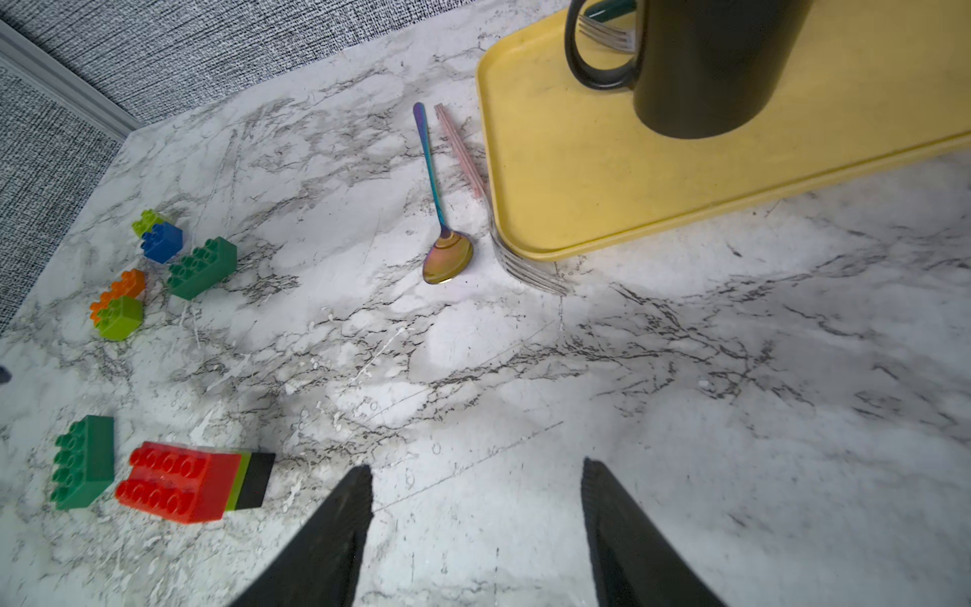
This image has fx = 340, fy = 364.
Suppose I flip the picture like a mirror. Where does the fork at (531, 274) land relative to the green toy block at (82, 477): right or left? left
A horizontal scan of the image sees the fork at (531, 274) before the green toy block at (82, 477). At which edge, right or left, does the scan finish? left
